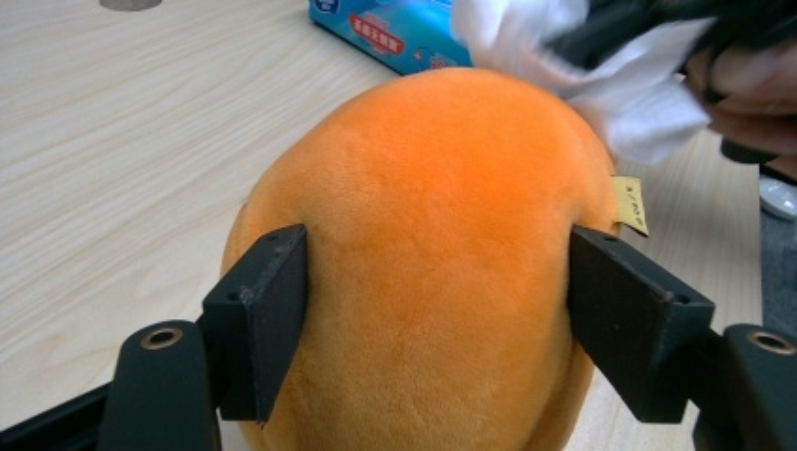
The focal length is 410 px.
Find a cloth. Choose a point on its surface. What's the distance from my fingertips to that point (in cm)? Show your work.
Where the fingertips would meet: pixel (433, 252), depth ≈ 11.4 cm
Cloth: pixel (640, 109), depth ≈ 13.4 cm
Ahead = object depth - fingertip depth = 13.4 - 11.4 = 2.0 cm
Right of the fingertips ≈ 7.0 cm
Down from the fingertips ≈ -4.6 cm
Total distance = √(ahead² + right² + down²) = √(2.0² + 7.0² + (-4.6)²) = 8.6 cm
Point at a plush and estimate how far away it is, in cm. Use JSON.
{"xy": [438, 183], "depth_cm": 8.9}
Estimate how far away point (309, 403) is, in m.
0.086
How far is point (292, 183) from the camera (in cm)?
9.8
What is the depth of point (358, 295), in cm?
8.7
